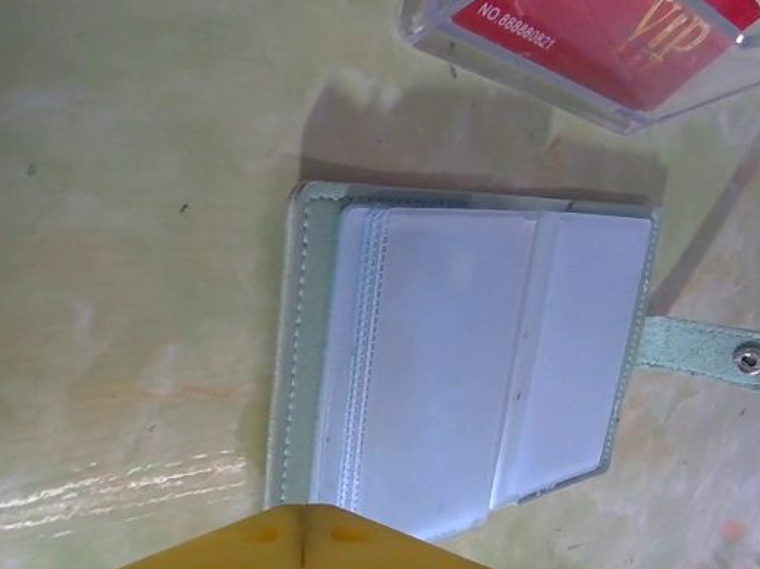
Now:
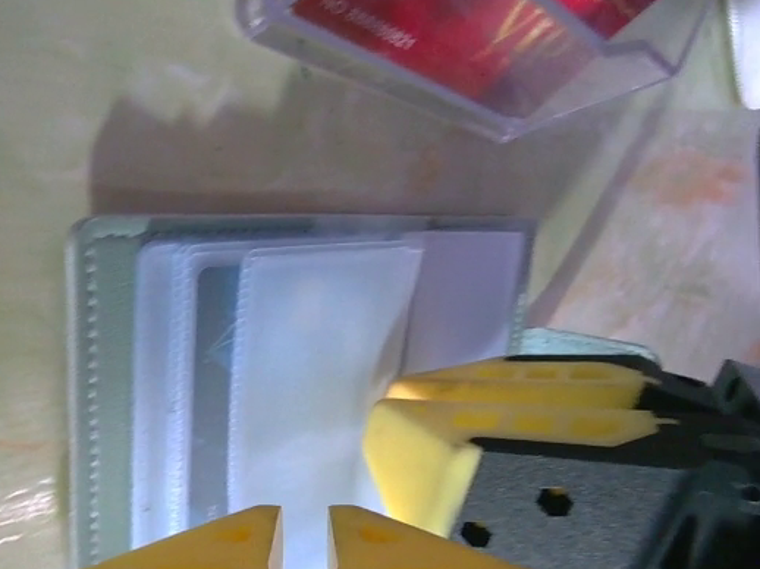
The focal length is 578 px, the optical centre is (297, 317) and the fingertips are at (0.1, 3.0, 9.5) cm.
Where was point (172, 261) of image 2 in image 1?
[365, 222]
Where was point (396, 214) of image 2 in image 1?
[535, 196]
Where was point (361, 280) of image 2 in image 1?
[504, 252]
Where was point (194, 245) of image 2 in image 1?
[381, 210]
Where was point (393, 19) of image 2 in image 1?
[537, 23]
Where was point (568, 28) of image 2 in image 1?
[705, 22]
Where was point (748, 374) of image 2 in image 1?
out of view
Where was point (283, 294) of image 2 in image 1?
[442, 257]
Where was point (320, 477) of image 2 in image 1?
[463, 431]
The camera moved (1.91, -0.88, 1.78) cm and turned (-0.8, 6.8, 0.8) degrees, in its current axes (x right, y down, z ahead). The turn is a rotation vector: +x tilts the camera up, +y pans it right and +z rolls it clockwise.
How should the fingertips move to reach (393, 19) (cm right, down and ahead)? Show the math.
Match in image 1: (537, 23)
Lens distortion: small
With the camera's turn undone = (537, 23) rotated by (0.8, -6.8, -0.8) degrees = (457, 22)
Disparity in x = 457 − 393 = 64 px
Pixels from centre = 457 − 297 = 160 px
Depth = (focal length × move right − pixels from centre × move ahead) ÷ disparity = (578 × 1.91 − 160 × 1.78) ÷ 64 = (1103.98 − 284.8) ÷ 64 = 819.18 ÷ 64 = 12.8 cm
Right of the camera = (x − centre x) × depth ÷ focal length = (393 − 297) × 12.8 ÷ 578 = 2.1 cm
Down from the camera = (y − centre y) × depth ÷ focal length = (19 − 317) × 12.8 ÷ 578 = -6.6 cm
From the fingertips = (right, down, depth) − fingertips = (2.1, -6.6, 12.8) − (0.1, 3.0, 9.5) = (2.0, -9.6, 3.3) cm
Between the fingers? no
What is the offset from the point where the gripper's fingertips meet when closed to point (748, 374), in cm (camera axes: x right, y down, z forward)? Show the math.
Match in image 1: out of view, so can't triangulate
Depth ≈ 14.2 cm
Right of the camera = (x − centre x) × depth ÷ focal length = (748 − 297) × 14.2 ÷ 578 = 11.1 cm
Down from the camera = (y − centre y) × depth ÷ focal length = (374 − 317) × 14.2 ÷ 578 = 1.4 cm
From the fingertips = (right, down, depth) − fingertips = (11.1, 1.4, 14.2) − (0.1, 3.0, 9.5) = (11.0, -1.6, 4.7) cm
Between the fingers? no
